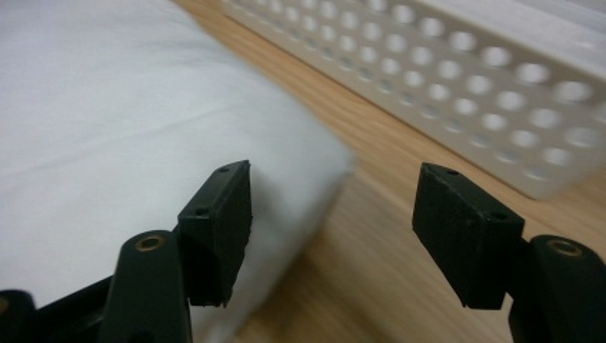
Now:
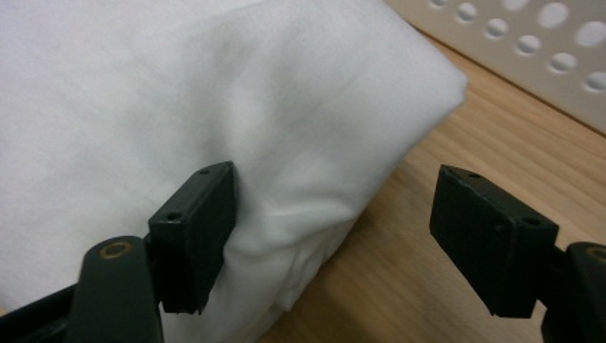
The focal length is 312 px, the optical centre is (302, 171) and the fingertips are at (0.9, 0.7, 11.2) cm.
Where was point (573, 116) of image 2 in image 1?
[497, 178]
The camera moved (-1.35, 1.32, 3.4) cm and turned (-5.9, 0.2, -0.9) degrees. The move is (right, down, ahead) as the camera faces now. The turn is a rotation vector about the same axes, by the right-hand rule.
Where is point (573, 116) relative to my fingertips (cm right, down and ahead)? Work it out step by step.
Match in image 1: (497, 178)
Lens distortion: small
Corrected for the turn = (497, 178) rotated by (5.9, -0.2, 0.9) degrees = (496, 149)
Parallax in x = 496 - 573 = -77 px
Pixels from centre = 496 - 302 = 194 px
Depth = (focal length * move right - pixels from centre * move ahead) / parallax = (312 * (-1.35) - 194 * 3.4) / (-77) = (-421.2 - 659.6) / (-77) = -1080.8 / (-77) = 14.0 cm
Right of the camera = (x - centre x) * depth / focal length = (573 - 302) * 14.0 / 312 = 12.2 cm
Down from the camera = (y - centre y) * depth / focal length = (116 - 171) * 14.0 / 312 = -2.5 cm
Offset = (right, down, depth) - fingertips = (12.2, -2.5, 14.0) - (0.9, 0.7, 11.2) = (11.3, -3.2, 2.8) cm
Between the fingers? no
